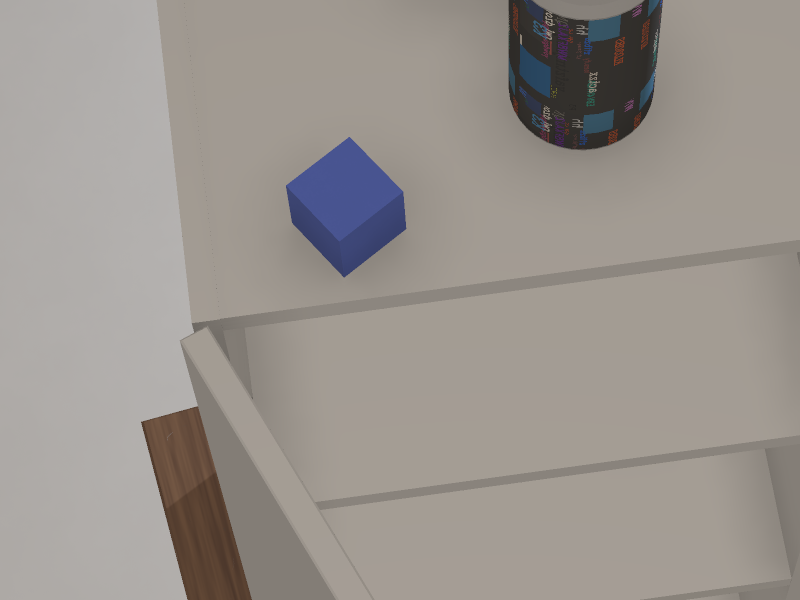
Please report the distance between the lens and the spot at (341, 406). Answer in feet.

About 4.6 ft.

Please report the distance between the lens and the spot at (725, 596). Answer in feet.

About 6.1 ft.

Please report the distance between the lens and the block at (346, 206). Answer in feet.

About 3.7 ft.

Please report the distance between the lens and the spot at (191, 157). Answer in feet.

About 3.9 ft.

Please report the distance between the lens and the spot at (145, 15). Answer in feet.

About 9.2 ft.

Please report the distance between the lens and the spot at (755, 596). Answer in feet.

About 5.8 ft.

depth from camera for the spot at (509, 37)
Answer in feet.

Estimated at 3.8 ft.

